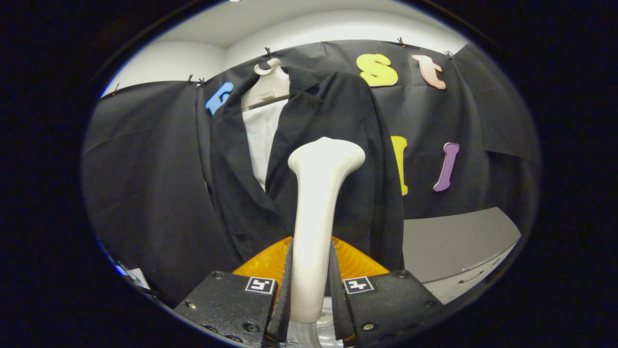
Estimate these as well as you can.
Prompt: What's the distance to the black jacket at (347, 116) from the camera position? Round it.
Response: 23 cm

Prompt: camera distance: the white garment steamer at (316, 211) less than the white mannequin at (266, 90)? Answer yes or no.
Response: Yes

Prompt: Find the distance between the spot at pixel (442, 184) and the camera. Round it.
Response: 59 cm

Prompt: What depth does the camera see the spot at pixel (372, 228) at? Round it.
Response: 28 cm

